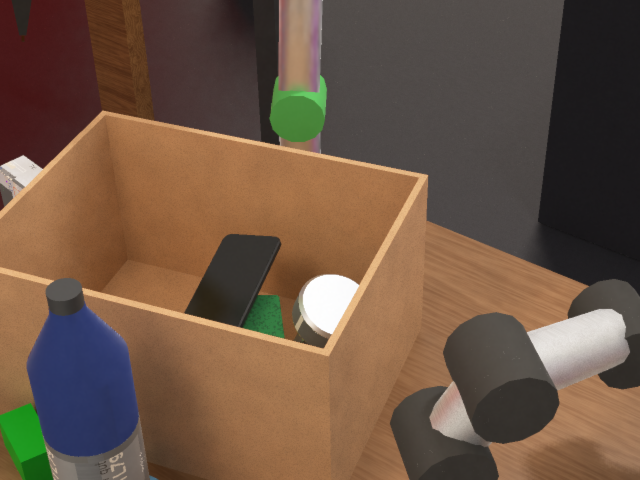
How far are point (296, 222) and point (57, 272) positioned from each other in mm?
281

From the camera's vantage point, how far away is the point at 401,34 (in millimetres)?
3479

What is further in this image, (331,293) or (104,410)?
(331,293)

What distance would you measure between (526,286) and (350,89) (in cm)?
187.1

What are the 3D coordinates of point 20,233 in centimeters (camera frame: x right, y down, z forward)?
(-32.0, -0.7, 122.9)

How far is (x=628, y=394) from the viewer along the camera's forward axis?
50.19 inches

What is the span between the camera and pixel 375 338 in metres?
1.165

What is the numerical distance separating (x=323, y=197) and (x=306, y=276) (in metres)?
0.125

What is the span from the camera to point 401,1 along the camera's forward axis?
3.655 m

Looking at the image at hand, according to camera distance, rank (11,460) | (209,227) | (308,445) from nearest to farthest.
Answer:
(308,445), (11,460), (209,227)

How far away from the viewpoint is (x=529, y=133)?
3.026m

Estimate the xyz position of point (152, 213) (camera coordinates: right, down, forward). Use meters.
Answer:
(-0.206, -0.033, 1.413)

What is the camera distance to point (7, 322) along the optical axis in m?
1.159

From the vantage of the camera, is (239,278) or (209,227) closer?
(239,278)

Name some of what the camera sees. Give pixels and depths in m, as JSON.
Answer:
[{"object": "block", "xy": [26, 443], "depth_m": 1.177}, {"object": "bottle", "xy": [85, 392], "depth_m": 0.968}]

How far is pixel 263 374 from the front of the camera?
1061mm

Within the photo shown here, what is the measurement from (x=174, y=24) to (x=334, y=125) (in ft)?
2.552

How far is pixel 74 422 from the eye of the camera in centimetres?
98.7
